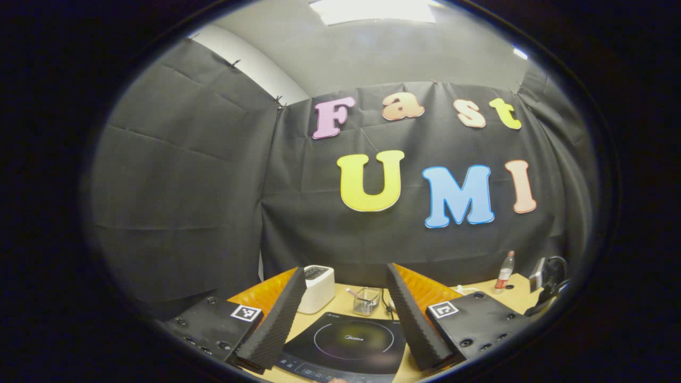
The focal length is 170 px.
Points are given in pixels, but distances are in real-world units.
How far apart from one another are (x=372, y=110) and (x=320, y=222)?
0.842 meters

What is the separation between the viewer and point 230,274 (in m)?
0.665

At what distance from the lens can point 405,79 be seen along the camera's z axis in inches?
76.16

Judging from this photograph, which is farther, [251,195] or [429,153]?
[251,195]

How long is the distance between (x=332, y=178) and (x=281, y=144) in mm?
532

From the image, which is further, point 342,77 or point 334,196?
point 342,77

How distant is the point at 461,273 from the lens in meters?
0.593

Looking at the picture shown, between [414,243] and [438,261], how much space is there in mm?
166

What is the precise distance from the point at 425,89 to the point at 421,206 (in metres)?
0.912

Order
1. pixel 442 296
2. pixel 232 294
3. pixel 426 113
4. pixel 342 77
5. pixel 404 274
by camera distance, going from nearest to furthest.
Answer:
1. pixel 442 296
2. pixel 404 274
3. pixel 232 294
4. pixel 426 113
5. pixel 342 77

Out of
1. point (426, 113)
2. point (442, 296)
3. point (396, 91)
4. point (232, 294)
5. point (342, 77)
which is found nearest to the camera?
point (442, 296)

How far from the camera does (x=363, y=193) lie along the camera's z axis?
84.9cm

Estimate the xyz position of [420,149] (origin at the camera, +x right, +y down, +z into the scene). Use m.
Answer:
(0.413, -0.260, 0.796)

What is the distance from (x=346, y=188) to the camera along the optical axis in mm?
882

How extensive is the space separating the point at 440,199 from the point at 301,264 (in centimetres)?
85.5

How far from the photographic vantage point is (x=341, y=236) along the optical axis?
2.802ft

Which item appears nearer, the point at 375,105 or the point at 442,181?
the point at 442,181

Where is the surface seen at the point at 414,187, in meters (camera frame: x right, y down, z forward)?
(0.359, -0.033, 0.775)

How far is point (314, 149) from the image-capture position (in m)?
1.020

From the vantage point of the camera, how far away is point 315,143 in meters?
1.028

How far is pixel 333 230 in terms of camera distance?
0.872m

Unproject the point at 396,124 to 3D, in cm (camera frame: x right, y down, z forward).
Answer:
(31.9, -45.1, 87.5)

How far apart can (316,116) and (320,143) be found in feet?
0.966
